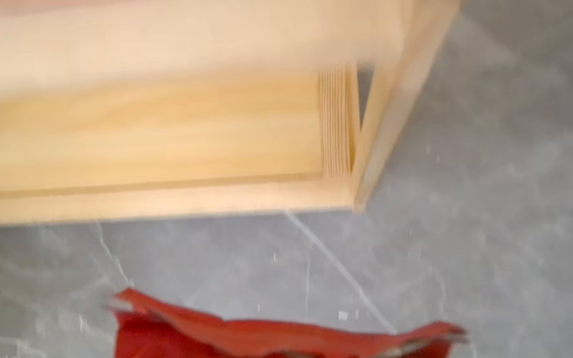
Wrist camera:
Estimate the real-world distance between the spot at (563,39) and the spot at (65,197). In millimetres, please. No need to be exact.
383mm

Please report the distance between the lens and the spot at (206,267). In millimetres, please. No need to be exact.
311mm

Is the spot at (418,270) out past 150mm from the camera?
Yes

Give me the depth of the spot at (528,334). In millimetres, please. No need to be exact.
290mm

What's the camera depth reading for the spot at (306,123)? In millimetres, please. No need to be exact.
310mm

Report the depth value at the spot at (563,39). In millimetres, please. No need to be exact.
336mm

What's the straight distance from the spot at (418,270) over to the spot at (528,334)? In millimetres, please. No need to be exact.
78mm

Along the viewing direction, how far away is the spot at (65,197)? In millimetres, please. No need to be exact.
305mm

